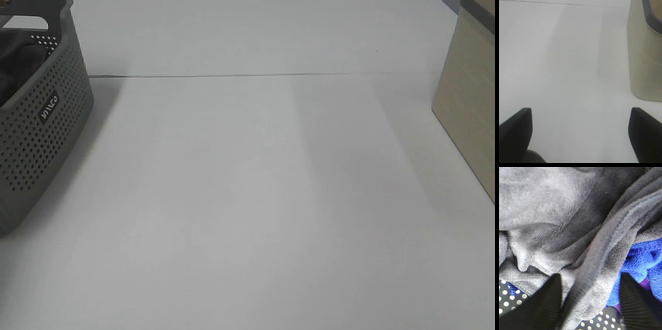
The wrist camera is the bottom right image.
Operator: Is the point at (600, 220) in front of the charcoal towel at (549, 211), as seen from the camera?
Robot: No
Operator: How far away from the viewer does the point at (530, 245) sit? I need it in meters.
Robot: 0.149m
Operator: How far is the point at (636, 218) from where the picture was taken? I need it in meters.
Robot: 0.114m
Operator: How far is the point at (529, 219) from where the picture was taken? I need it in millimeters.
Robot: 127mm
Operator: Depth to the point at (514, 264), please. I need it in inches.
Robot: 7.3in
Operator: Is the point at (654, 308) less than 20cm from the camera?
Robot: Yes
